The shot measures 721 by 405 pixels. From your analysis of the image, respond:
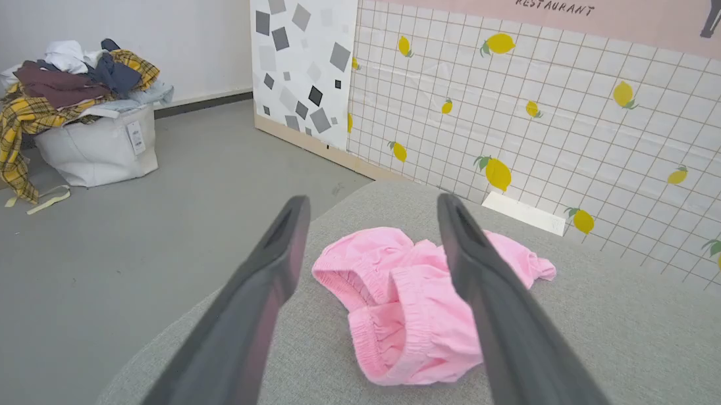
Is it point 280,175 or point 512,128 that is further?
point 280,175

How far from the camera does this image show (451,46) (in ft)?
2.69

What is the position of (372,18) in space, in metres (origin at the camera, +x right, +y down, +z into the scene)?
(0.034, -0.538, 0.908)

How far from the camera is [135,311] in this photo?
0.68 m

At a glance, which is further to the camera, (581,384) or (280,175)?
(280,175)

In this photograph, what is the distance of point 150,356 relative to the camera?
0.28 m

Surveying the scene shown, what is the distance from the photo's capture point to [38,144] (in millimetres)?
911

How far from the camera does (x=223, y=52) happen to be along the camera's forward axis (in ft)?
5.05

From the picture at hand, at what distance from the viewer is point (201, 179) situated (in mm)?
1093

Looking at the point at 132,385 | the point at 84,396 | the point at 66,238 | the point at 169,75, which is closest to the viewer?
the point at 132,385

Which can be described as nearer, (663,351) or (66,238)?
(663,351)

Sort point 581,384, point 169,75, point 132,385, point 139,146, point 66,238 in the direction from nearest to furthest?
point 581,384
point 132,385
point 66,238
point 139,146
point 169,75

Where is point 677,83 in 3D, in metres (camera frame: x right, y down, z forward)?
(0.632, -0.237, 0.606)

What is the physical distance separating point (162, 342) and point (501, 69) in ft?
2.79

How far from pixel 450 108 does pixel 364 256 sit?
2.379ft

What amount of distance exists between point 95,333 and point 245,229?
0.39 m

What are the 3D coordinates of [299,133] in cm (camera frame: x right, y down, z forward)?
(-24.0, -27.4, 126.9)

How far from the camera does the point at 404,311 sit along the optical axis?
0.21 metres

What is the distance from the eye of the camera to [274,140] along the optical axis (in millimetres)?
1380

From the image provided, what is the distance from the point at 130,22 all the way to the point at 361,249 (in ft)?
4.83

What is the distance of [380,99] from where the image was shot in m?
1.00

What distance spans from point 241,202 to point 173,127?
2.263ft

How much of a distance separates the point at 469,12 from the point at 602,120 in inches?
15.78
